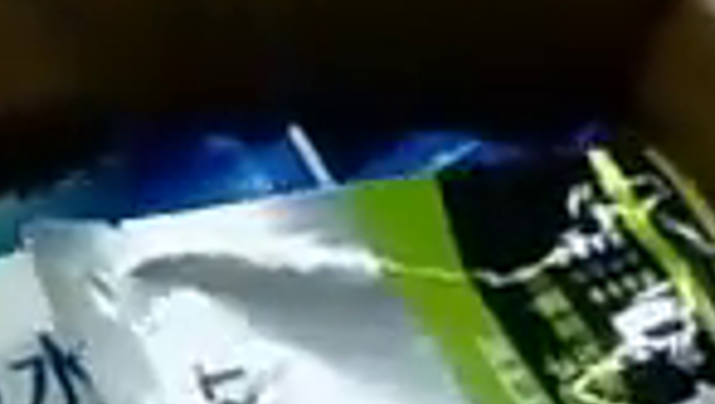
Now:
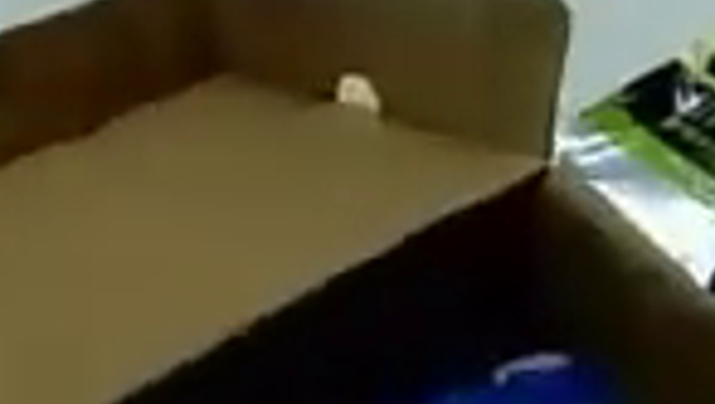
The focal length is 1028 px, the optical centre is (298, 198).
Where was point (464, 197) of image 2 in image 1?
out of view
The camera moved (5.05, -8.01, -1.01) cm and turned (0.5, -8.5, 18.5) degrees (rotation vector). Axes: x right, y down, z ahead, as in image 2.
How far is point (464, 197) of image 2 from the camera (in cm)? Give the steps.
Match in image 1: out of view, so can't triangulate
Estimated depth ~ 22.4 cm
